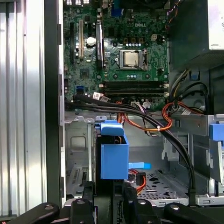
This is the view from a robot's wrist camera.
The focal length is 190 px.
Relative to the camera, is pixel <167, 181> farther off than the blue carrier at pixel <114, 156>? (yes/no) yes
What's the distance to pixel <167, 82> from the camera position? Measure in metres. 0.43 m
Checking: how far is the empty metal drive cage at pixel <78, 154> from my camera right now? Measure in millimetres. 431 mm
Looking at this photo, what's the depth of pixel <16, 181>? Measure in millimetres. 418 mm
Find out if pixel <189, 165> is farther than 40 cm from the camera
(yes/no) no
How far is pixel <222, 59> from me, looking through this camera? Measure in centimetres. 36 cm
